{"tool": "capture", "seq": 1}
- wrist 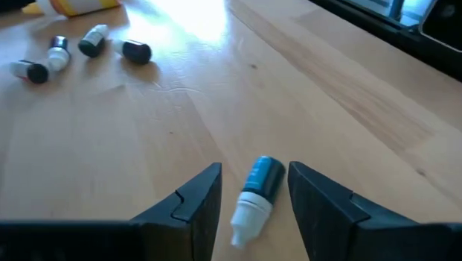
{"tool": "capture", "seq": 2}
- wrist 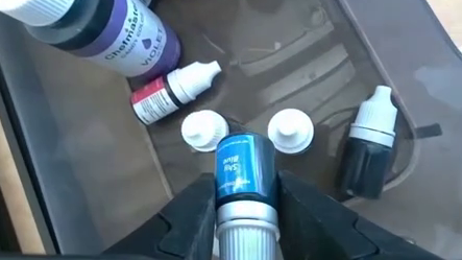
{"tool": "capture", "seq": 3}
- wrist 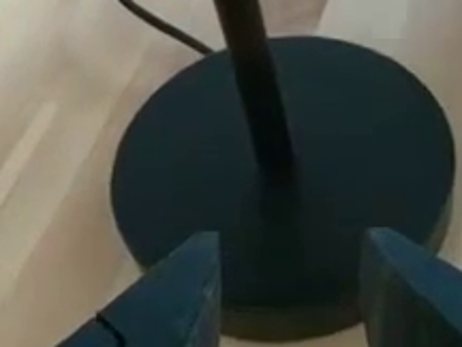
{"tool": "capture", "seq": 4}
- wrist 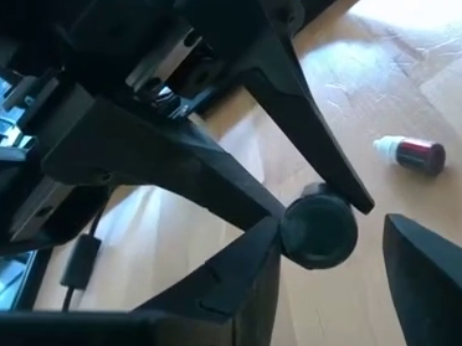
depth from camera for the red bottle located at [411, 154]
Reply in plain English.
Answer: It's 223 mm away.
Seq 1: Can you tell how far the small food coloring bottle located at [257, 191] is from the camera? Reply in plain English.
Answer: I'd say 121 mm.
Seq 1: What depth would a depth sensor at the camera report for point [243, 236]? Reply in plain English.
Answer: 114 mm, roughly.
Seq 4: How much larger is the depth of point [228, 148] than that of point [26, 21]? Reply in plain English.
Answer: Approximately 308 mm.
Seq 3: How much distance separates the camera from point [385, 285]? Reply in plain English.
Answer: Estimated at 92 mm.
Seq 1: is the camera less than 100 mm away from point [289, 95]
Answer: No.
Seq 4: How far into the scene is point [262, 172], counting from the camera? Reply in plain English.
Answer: The camera is 358 mm from point [262, 172].
